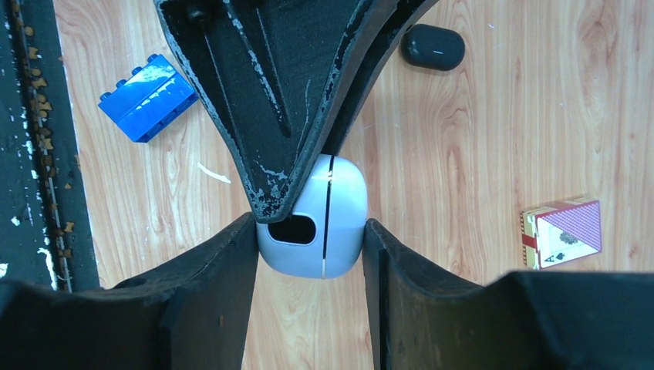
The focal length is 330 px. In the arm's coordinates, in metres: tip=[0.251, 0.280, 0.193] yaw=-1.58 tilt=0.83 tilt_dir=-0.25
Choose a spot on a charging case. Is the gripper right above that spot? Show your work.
Charging case: pixel (344, 208)
Going straight down, the gripper lands at: (310, 223)
Offset right in the picture ≈ 0.007 m
Offset up in the picture ≈ 0.010 m
Picture right, in the arm's axes = (cos(yaw), sin(yaw)) = (cos(-1.58), sin(-1.58)) = (-0.009, -1.000)
Picture up, in the arm's axes = (-sin(yaw), cos(yaw)) = (1.000, -0.009)
Move = offset right × picture right + offset up × picture up = 0.007 × (-0.009, -1.000) + 0.010 × (1.000, -0.009) = (0.010, -0.007) m
Target = tip + move = (0.251, 0.280) + (0.010, -0.007) = (0.261, 0.273) m
Distance to move = √(0.010² + (-0.007)²) = 0.012 m
Lined up (within 0.02 m)? 0.012 < 0.02, so yes
